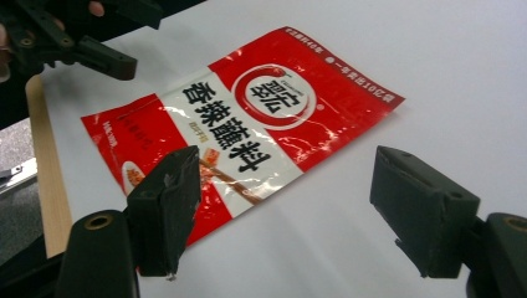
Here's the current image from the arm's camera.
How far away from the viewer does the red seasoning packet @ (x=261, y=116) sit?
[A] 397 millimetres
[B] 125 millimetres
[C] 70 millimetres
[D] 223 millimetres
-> D
